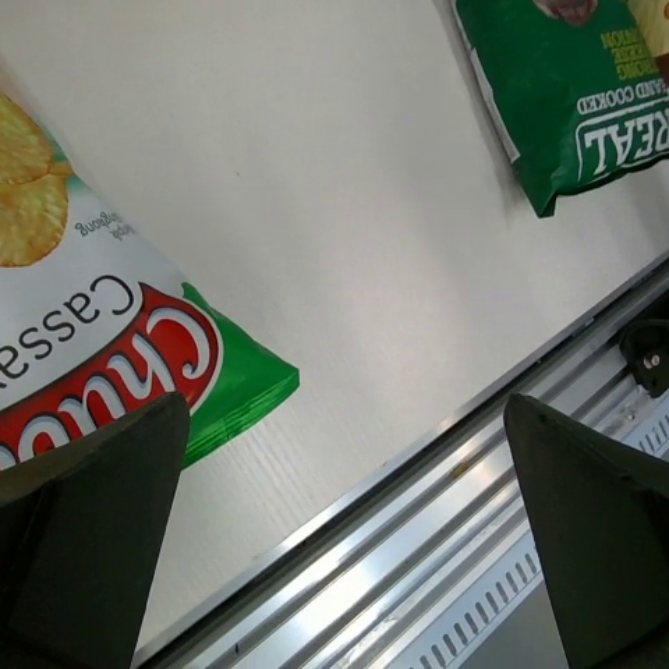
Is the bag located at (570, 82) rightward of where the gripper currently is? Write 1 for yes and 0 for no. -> 1
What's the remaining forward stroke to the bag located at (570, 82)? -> 32.0 centimeters
